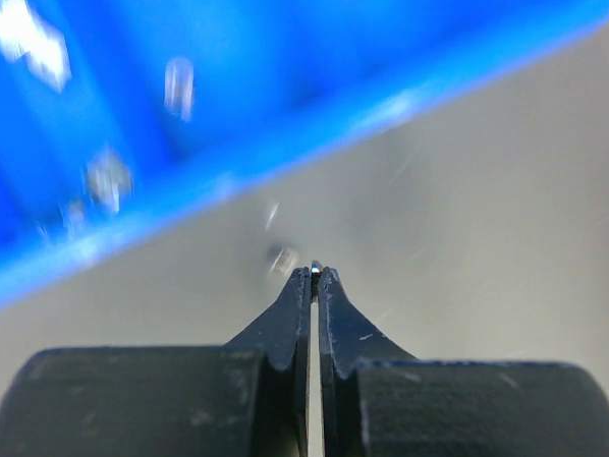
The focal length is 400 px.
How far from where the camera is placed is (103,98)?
191mm

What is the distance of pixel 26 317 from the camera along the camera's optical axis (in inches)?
8.15

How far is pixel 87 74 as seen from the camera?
189mm

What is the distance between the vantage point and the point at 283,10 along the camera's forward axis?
0.613 feet

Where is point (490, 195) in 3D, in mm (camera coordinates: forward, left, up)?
(202, -96, 17)

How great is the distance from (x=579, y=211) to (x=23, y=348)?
0.30 m

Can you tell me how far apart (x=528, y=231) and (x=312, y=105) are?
12.9 centimetres

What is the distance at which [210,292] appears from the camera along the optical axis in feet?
0.68

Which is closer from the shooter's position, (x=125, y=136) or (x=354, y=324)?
(x=354, y=324)

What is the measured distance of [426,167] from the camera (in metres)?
0.20

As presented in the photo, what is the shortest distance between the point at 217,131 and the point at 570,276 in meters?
0.20

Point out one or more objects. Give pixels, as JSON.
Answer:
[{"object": "tiny silvery fastener", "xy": [315, 267]}]

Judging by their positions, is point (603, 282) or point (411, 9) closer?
point (411, 9)

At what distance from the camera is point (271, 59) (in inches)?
7.46

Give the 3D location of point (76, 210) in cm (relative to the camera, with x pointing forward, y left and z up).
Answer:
(19.3, 11.0, 0.9)

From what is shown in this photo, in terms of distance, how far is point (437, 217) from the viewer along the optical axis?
203mm

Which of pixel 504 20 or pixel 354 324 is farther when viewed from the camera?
pixel 504 20

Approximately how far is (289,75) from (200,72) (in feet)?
0.14
